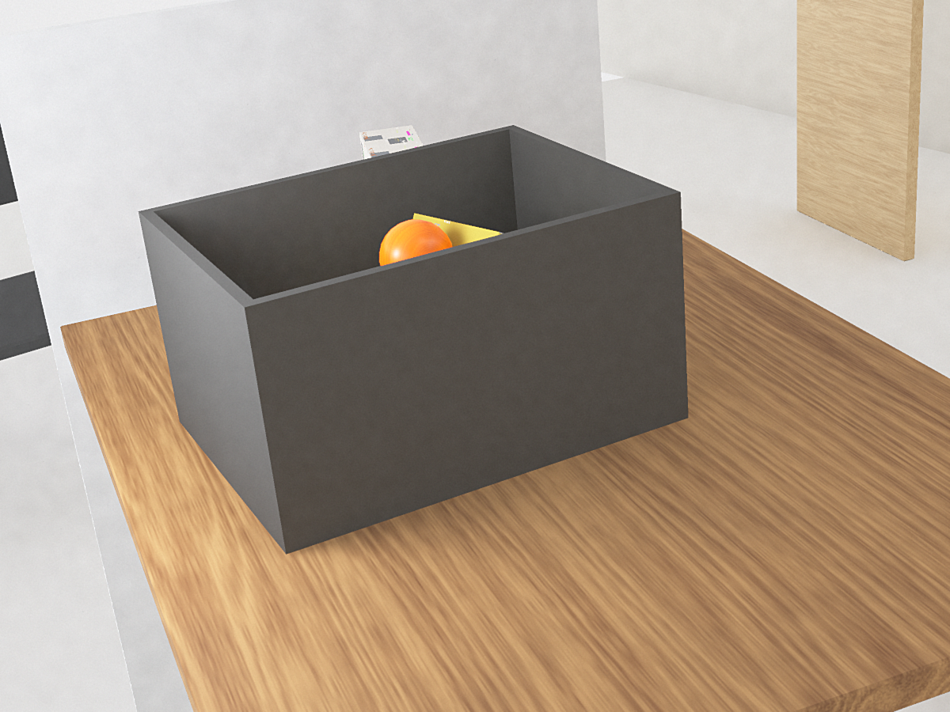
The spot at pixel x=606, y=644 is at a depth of 1.03m.
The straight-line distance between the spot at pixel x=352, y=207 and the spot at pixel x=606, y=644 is 0.57m.
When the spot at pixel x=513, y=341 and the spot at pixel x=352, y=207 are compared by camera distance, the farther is the spot at pixel x=352, y=207.
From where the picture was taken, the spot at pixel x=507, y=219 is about 1.52m away.
